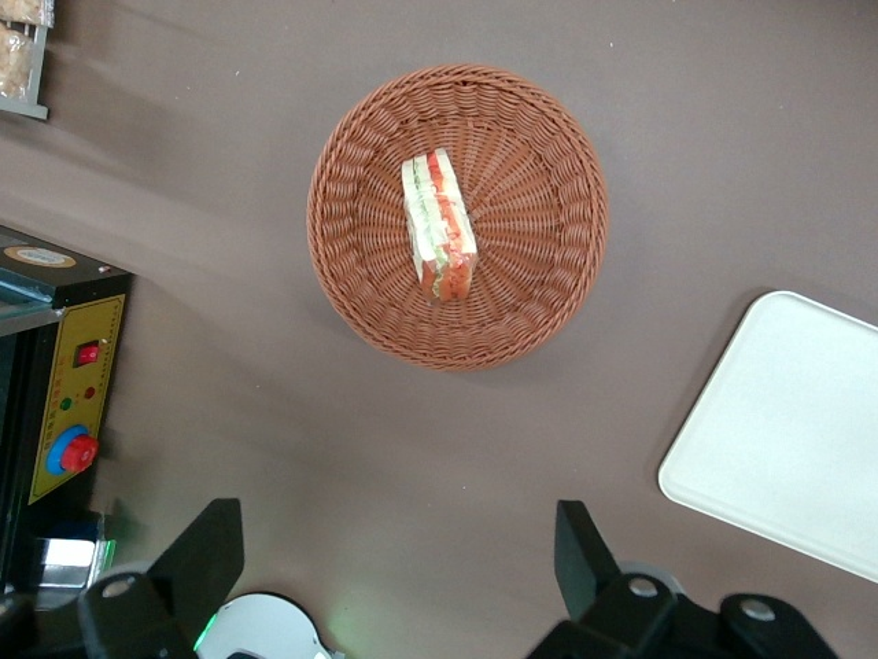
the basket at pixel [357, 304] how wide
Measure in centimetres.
About 29.1 centimeters.
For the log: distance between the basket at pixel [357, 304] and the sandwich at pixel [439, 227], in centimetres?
About 14.0 centimeters.
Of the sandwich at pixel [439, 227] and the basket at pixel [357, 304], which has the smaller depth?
The sandwich.
